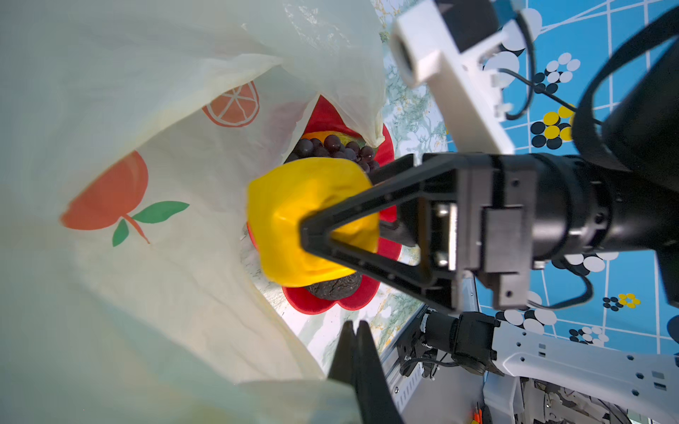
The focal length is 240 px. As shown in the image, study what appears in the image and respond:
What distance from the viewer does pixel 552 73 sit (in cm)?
52.1

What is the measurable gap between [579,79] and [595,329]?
0.55m

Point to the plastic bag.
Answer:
(154,293)

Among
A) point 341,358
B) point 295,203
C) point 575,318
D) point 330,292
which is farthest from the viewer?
point 575,318

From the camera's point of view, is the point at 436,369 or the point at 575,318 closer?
the point at 436,369

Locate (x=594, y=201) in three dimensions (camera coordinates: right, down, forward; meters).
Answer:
(0.119, 0.003, 0.118)

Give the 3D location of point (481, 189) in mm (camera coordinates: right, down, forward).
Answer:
(48, -2, 89)

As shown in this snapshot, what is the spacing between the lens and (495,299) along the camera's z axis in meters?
0.11

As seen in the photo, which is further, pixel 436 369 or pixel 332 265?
pixel 436 369

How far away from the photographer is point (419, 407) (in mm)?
477

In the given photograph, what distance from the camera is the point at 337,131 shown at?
0.28 meters

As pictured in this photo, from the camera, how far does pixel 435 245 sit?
10.5cm

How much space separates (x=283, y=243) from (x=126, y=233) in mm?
134

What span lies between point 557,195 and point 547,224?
14 mm

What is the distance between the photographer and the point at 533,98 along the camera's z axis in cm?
55.3

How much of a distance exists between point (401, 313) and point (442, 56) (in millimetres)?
435

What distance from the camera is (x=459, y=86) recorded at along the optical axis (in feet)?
0.38

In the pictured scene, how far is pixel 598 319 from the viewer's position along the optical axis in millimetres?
563
